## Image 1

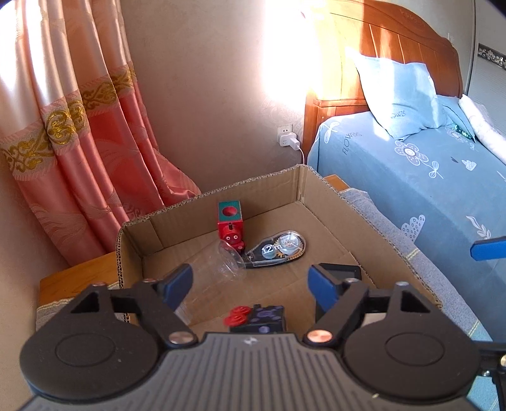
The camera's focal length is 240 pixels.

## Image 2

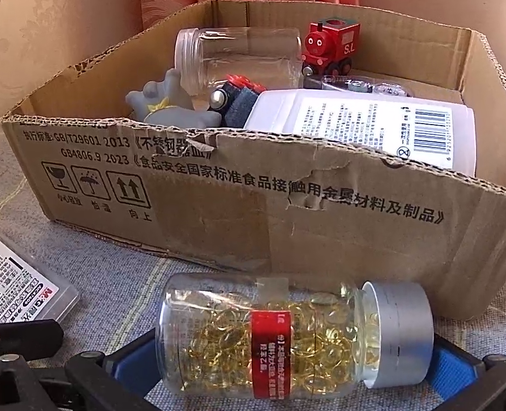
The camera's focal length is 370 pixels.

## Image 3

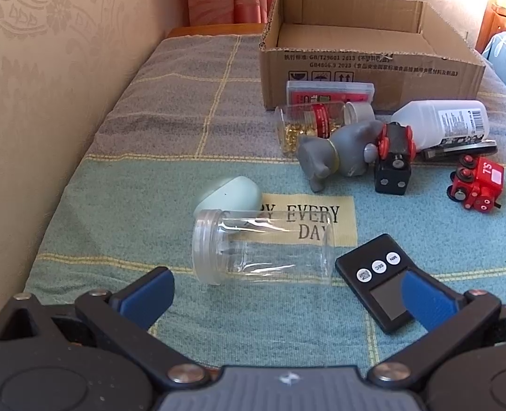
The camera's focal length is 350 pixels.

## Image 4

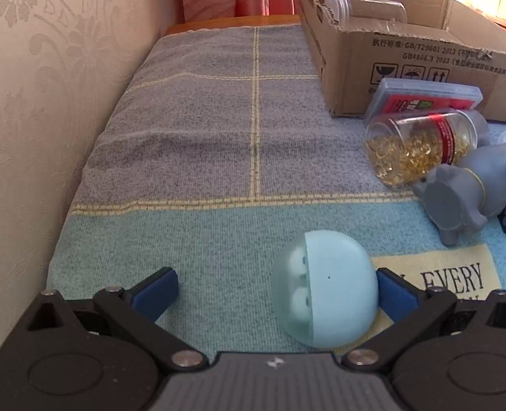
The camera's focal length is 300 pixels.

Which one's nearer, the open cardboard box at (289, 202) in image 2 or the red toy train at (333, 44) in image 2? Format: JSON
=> {"answer": "open cardboard box"}
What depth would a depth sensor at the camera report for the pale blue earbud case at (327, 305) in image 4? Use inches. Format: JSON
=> {"answer_in": 4.4}
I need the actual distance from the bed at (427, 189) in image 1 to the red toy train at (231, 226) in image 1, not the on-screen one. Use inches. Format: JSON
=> {"answer_in": 24.7}
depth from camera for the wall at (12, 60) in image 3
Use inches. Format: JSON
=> {"answer_in": 9.4}
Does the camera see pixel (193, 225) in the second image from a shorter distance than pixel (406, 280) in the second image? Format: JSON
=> {"answer": false}
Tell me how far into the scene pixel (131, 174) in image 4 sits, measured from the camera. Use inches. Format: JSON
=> {"answer_in": 7.9}
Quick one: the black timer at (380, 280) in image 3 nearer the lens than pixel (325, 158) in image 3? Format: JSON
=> {"answer": true}
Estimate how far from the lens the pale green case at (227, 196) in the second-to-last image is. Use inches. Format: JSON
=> {"answer_in": 10.9}
